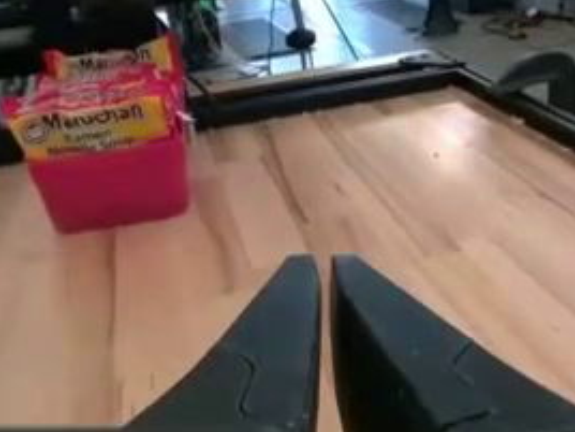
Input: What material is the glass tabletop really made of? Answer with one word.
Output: Wood
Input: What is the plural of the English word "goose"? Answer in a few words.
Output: The plural is "geese".
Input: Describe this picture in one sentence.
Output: A pink bin holding packets of Maruchan ramen sits on a wooden tabletop, with a dark two-fingered gripper in the foreground.
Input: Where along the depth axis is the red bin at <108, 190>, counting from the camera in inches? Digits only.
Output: 21.3
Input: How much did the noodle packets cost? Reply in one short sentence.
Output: The photo doesn't show what they cost.
